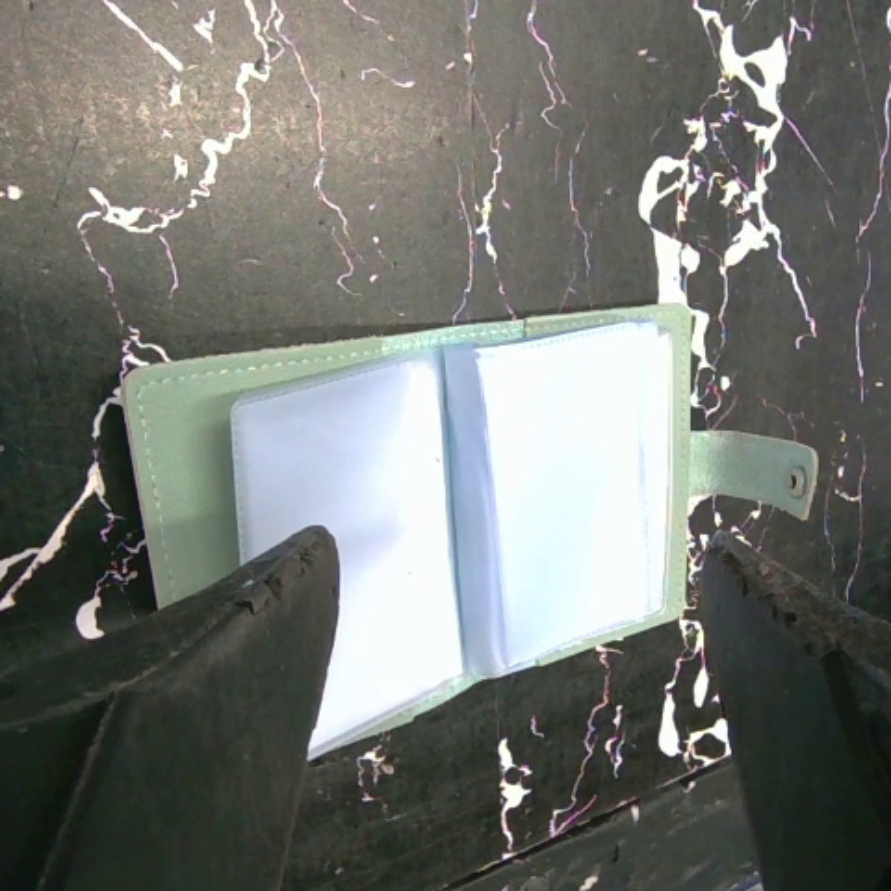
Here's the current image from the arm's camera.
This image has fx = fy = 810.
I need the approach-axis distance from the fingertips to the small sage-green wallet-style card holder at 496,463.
5.1 cm
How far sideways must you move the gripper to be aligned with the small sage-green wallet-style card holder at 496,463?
Left 0.6 cm
